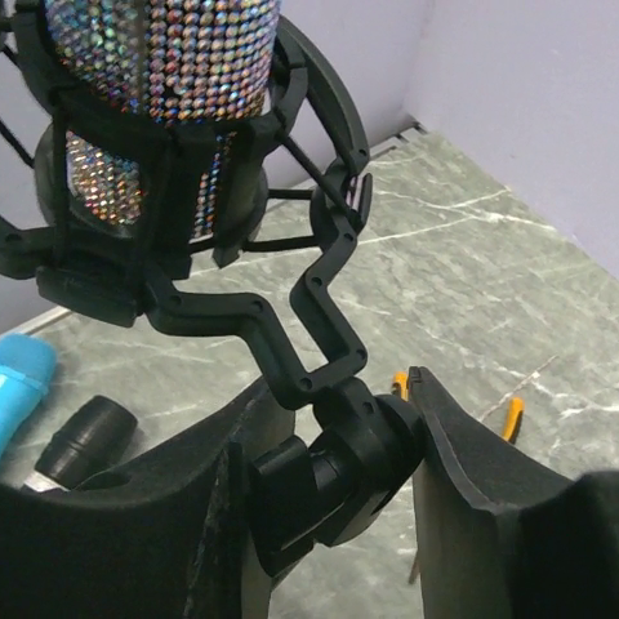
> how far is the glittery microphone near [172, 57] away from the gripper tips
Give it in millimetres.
87 millimetres
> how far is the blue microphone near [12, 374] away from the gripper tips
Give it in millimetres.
335 millimetres
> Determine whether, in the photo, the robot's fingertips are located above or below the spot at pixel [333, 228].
below
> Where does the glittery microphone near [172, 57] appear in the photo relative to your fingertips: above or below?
above
